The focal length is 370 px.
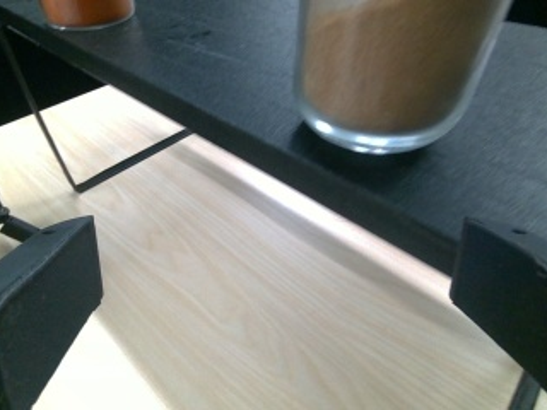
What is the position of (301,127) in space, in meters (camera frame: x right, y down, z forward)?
(0.010, -0.030, 0.143)

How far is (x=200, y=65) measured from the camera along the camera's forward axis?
18.3cm

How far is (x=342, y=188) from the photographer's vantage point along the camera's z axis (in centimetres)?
12.0

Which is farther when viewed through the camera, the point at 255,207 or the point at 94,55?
the point at 255,207

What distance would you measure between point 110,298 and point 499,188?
0.981 feet

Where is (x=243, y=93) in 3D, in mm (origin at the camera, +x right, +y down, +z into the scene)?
(-13, -49, 162)

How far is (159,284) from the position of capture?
1.068 ft

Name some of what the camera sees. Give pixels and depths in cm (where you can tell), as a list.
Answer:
- tan-filled jar (394,69): 11.2 cm
- orange jar (86,9)

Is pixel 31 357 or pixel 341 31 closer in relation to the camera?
pixel 31 357

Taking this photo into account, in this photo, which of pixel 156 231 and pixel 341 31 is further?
pixel 156 231

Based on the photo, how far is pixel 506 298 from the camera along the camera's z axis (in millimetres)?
79

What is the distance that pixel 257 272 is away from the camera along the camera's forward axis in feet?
1.119

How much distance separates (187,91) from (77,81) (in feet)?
1.877

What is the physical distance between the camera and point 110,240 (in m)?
0.360

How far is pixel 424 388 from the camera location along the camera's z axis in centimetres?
27.6

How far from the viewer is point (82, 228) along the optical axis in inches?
3.17

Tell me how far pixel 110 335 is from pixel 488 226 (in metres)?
0.290

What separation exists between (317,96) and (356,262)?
0.834ft
